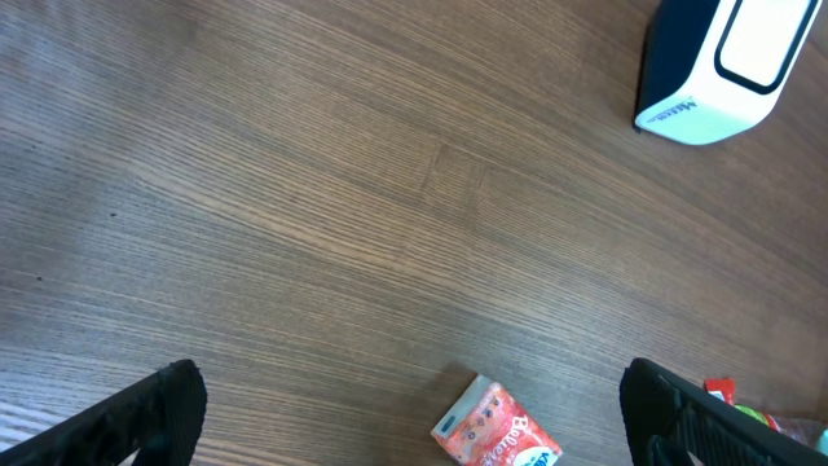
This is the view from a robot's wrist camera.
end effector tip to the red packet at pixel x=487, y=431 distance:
20.2 cm
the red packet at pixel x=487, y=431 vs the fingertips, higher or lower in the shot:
lower
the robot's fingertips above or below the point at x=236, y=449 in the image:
above
